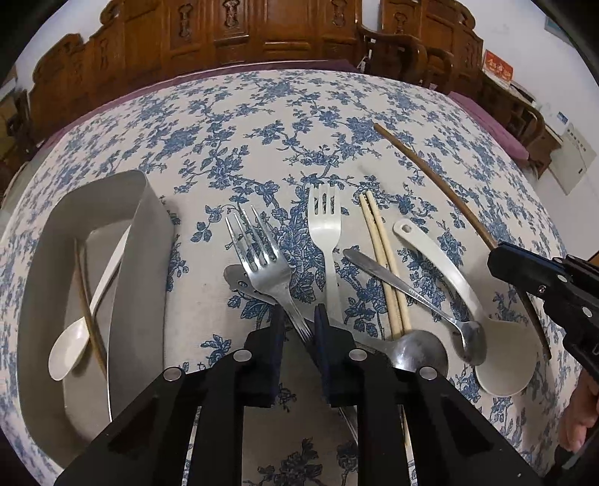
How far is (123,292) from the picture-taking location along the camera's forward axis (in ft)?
0.289

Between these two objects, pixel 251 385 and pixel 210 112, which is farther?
pixel 210 112

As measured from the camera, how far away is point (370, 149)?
8.92 inches

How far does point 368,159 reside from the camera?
0.217 meters

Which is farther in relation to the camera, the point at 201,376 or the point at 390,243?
the point at 390,243

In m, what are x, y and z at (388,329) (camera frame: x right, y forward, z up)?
(0.057, 0.135, -0.049)

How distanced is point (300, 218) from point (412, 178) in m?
0.130

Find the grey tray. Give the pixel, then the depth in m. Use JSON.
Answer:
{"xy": [150, 239], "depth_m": 0.121}

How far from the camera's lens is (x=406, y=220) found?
0.167 metres

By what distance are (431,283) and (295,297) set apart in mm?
102

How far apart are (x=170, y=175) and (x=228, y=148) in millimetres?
67

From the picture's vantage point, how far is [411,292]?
14.4cm

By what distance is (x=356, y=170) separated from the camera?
20.6cm

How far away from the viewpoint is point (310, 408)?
110 mm

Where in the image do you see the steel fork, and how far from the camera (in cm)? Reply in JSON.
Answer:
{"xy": [258, 258], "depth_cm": 15.2}

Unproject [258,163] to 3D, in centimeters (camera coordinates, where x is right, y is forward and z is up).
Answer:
(-3.8, 20.5, 8.6)

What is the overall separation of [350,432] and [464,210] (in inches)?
5.80

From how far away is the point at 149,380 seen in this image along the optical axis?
0.308 ft

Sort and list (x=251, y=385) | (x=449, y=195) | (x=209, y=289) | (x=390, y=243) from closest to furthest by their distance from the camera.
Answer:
(x=251, y=385) → (x=449, y=195) → (x=209, y=289) → (x=390, y=243)
